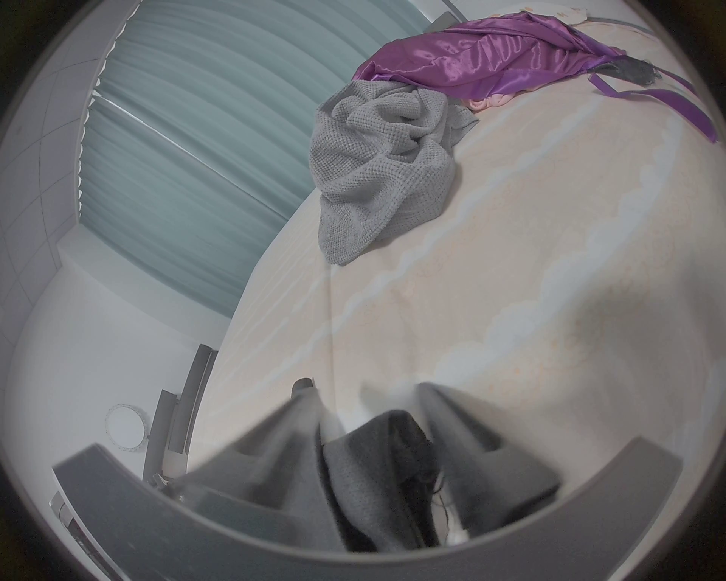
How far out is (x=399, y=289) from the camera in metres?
0.125

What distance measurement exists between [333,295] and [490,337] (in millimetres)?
141

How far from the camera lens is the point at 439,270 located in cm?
10.8

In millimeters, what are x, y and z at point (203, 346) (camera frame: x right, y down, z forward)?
(-1750, 615, 1754)

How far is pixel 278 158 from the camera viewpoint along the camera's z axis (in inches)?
43.83

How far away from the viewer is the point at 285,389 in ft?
0.557

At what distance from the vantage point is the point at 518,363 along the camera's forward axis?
58mm

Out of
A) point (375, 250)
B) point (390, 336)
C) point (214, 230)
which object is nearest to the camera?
point (390, 336)

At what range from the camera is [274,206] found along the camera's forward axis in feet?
4.408

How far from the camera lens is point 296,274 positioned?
0.332m

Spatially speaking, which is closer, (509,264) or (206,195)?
(509,264)

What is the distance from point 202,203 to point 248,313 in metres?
1.411

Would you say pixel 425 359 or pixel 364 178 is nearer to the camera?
pixel 425 359

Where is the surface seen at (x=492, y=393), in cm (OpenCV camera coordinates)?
(4.9, 3.9, 6.0)

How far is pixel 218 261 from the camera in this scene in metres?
1.624

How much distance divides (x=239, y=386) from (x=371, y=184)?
37.0 cm

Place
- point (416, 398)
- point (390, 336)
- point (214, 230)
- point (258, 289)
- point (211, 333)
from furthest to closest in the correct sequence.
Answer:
point (211, 333) → point (214, 230) → point (258, 289) → point (390, 336) → point (416, 398)

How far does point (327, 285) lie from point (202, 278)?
2.213 m

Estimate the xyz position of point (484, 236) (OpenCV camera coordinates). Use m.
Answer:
(0.067, -0.030, 0.094)

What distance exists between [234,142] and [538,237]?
5.446 ft

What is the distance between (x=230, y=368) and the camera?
0.418 m

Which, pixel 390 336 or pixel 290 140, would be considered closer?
pixel 390 336

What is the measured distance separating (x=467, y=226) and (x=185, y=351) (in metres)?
2.575
